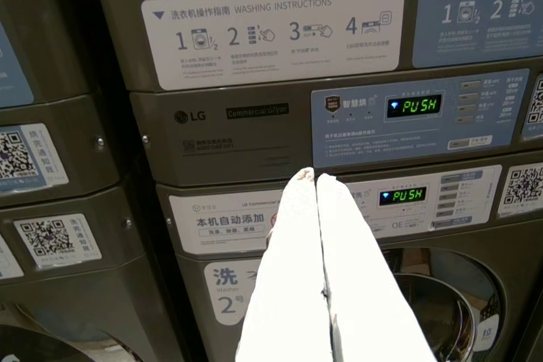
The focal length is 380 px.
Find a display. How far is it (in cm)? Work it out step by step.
Position in the image: (421, 104)
Endpoints: (388, 109), (441, 103)
Span in pixels = sqrt((441 - 388)^2 + (109 - 103)^2) = 53 px
True span: about 6.9 cm
Depth = focal length * true span / span in pixels = 380 * 6.9 / 53 = 49.5 cm
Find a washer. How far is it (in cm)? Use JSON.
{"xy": [454, 232], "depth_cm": 59.2}
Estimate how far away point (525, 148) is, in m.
0.526
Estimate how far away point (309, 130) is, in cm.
47.3
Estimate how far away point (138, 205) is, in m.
0.571
